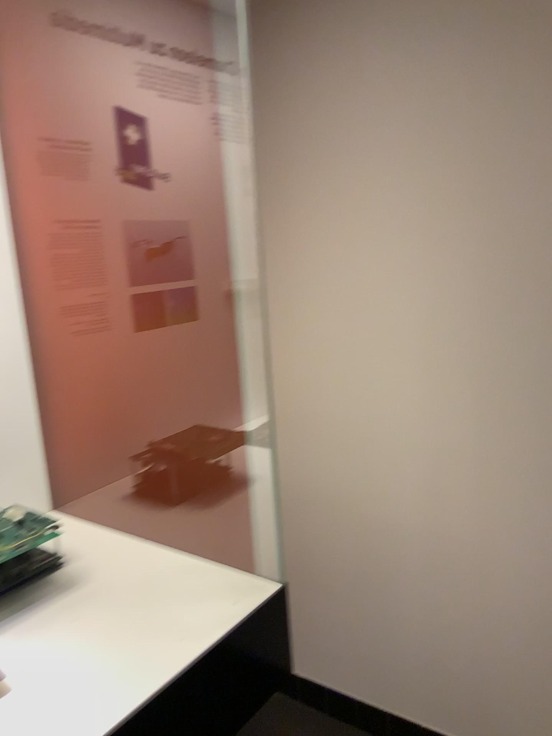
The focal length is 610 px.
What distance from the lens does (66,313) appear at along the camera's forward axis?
50.1 inches

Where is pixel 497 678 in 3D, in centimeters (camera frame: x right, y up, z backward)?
(55, -79, -151)

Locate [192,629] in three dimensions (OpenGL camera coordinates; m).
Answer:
(-0.11, -0.36, -0.81)

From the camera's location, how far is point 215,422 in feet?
5.61

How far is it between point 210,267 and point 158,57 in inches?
20.3

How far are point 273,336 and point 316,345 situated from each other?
0.12 meters

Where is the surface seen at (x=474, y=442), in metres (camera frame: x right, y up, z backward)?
(0.47, -0.19, -1.43)

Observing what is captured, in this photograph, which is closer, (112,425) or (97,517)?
(97,517)

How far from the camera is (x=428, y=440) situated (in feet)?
4.92

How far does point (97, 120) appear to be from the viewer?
4.24 feet

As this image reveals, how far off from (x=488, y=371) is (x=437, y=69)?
2.20 ft

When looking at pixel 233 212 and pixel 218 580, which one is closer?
pixel 218 580

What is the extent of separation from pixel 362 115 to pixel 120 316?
74cm

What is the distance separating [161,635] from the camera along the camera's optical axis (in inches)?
31.3

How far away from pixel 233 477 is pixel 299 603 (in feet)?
2.27

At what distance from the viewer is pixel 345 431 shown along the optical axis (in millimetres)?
1639

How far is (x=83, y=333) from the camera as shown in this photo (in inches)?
52.0

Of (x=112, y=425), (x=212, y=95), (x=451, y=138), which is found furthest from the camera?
(x=212, y=95)

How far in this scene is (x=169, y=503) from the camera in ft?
4.30

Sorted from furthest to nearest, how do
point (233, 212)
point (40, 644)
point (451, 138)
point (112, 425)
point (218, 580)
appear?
point (112, 425)
point (451, 138)
point (233, 212)
point (218, 580)
point (40, 644)

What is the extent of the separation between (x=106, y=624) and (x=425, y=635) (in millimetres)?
1068

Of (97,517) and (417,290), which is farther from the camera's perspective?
(417,290)

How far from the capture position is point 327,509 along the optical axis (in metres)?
1.72
